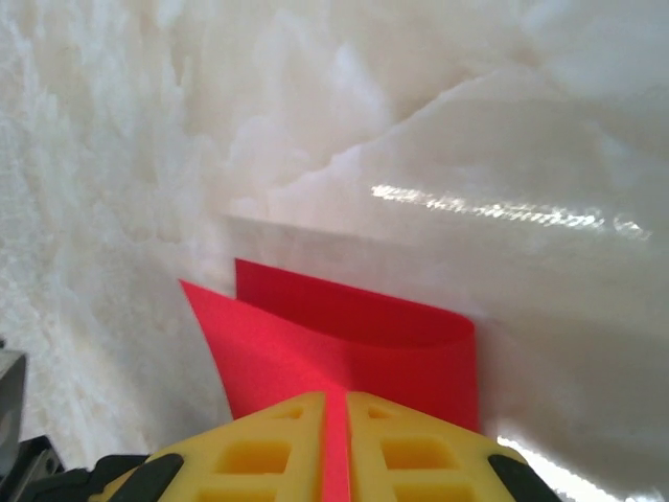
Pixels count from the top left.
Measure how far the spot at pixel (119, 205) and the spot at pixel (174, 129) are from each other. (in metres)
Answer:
About 0.060m
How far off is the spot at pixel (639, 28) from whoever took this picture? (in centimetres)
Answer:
About 6.7cm
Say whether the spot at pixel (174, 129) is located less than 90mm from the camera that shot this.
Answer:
Nope
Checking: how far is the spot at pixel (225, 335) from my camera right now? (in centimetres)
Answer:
About 15.2cm
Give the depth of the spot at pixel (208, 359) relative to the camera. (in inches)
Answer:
About 6.5in
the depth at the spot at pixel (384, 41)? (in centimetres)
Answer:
About 9.5cm
